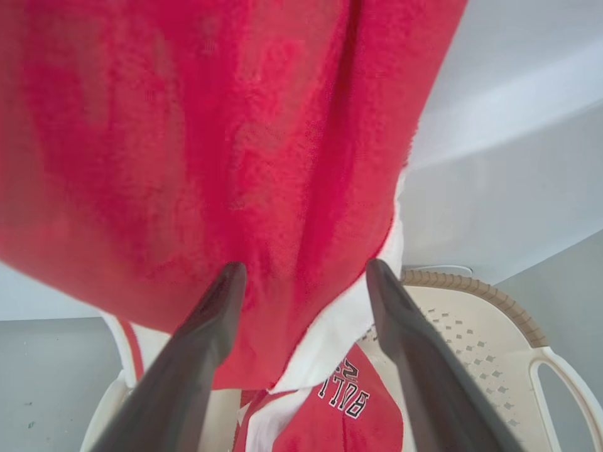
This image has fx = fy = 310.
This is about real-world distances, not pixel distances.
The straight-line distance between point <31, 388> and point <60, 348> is 1.6 inches.
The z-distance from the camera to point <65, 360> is 11.4 inches.
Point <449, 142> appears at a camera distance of 5.8 inches.
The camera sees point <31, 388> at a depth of 10.8 inches.
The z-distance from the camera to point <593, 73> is 4.7 inches.
